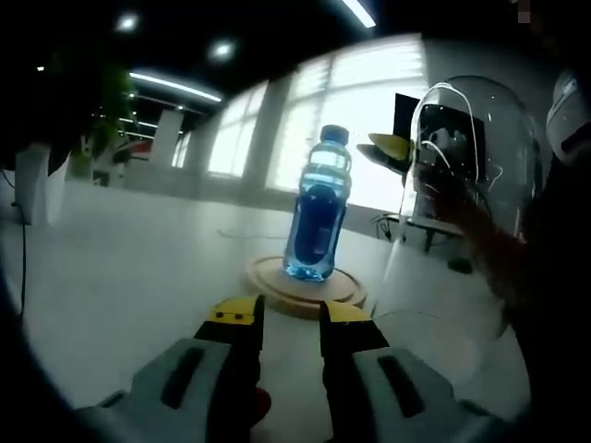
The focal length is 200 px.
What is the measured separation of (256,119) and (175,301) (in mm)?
3248

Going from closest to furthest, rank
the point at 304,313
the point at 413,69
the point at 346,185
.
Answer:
the point at 304,313
the point at 346,185
the point at 413,69

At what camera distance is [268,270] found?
0.260 metres

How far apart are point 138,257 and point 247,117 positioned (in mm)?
3529

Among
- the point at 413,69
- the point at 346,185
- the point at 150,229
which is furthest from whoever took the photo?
the point at 413,69

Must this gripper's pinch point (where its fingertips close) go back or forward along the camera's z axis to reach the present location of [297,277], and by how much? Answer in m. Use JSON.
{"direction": "forward", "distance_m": 0.130}

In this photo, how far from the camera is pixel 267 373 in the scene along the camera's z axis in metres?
0.100

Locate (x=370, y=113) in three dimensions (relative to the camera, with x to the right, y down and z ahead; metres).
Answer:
(0.618, -0.897, 1.488)

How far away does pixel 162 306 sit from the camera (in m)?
0.132

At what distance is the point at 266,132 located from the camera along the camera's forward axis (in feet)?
8.569

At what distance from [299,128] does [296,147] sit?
0.779ft

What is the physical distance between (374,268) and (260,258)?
0.262 metres

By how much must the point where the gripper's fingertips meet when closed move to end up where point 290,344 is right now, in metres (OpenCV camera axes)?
(-0.006, 0.059, 0.014)

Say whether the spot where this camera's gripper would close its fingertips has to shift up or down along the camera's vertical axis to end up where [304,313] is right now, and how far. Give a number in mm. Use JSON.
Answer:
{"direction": "down", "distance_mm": 53}

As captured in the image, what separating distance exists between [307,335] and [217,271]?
155 mm

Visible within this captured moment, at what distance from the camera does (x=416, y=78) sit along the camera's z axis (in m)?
1.147

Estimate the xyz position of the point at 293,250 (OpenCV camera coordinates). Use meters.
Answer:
(-0.010, 0.047, 0.256)

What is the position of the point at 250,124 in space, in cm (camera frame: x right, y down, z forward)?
(-85.7, -154.9, 299.6)

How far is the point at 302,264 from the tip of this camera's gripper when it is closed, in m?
0.127

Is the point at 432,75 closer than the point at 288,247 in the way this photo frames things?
No

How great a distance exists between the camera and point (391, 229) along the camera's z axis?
1030 millimetres

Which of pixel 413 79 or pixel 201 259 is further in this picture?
pixel 413 79

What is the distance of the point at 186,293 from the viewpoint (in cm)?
16.9

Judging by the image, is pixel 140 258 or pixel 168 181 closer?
pixel 140 258

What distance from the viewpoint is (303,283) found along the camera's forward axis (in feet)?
0.781

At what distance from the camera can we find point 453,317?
0.622 feet

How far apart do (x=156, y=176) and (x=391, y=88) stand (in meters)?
1.880
